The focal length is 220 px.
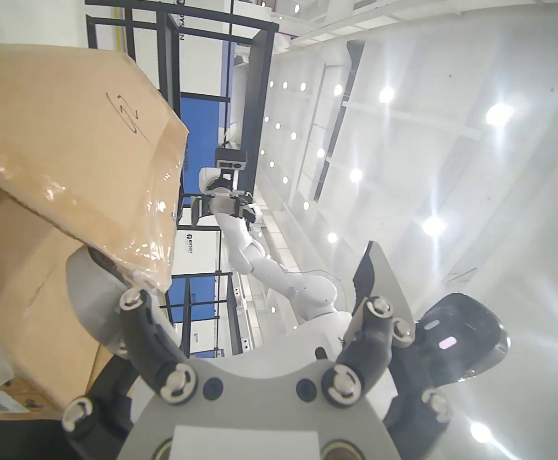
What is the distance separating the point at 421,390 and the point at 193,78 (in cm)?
304.7

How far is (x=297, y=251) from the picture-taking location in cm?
635.1

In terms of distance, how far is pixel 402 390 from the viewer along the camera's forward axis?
0.071 metres

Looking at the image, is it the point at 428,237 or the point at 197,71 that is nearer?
the point at 197,71

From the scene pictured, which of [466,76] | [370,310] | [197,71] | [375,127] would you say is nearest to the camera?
[370,310]

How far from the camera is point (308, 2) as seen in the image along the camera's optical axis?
446.2 cm

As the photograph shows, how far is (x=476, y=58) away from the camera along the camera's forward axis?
327.7 centimetres

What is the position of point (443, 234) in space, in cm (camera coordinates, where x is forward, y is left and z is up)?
(418.6, -304.7, -7.6)

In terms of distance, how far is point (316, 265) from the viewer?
6.010 m

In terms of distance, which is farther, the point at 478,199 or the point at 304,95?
the point at 304,95

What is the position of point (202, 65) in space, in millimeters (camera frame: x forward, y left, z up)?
(2311, 835, 1807)

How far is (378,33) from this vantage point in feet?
13.559

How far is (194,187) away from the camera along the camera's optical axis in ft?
9.802

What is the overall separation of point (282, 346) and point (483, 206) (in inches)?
183.07

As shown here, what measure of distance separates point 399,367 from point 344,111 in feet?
18.889

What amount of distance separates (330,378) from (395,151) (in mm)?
5159

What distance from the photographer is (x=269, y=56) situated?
718mm

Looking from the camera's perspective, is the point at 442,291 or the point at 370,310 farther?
the point at 442,291

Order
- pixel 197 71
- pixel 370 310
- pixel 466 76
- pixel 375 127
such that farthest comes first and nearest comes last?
pixel 375 127
pixel 466 76
pixel 197 71
pixel 370 310

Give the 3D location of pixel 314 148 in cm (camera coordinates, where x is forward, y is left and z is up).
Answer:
(565.1, -88.3, 204.8)

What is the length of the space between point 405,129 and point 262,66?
14.599 feet

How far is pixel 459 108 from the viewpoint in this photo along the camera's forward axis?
3.600 metres

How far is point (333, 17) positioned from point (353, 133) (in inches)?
85.95
